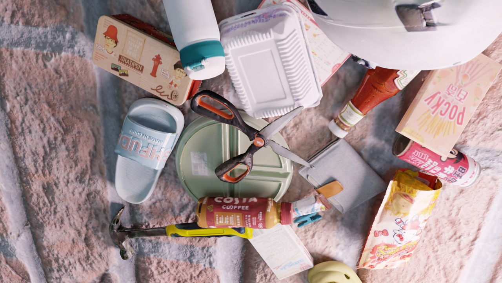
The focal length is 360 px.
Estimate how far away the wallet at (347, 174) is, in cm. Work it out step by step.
Endpoints: (318, 150), (365, 201)
Actual size ≈ 12.6 cm
Size in pixels = sqrt((365 - 318)^2 + (201 - 150)^2) = 69 px
Distance from the camera = focal length * actual size / size in pixels = 360 * 12.6 / 69 = 65.7 cm
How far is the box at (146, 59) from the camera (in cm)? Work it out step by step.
Endpoints: (96, 29), (201, 82)
Actual size ≈ 19.2 cm
Size in pixels = sqrt((201 - 96)^2 + (82 - 29)^2) = 118 px
Distance from the camera = focal length * actual size / size in pixels = 360 * 19.2 / 118 = 58.6 cm
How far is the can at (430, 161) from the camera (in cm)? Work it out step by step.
Endpoints: (395, 139), (477, 178)
Actual size ≈ 15.3 cm
Size in pixels = sqrt((477 - 395)^2 + (178 - 139)^2) = 91 px
Distance from the camera = focal length * actual size / size in pixels = 360 * 15.3 / 91 = 60.5 cm
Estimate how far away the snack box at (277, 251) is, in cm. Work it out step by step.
Endpoints: (263, 228), (296, 274)
Actual size ≈ 11.5 cm
Size in pixels = sqrt((296 - 263)^2 + (274 - 228)^2) = 57 px
Distance from the camera = focal length * actual size / size in pixels = 360 * 11.5 / 57 = 72.6 cm
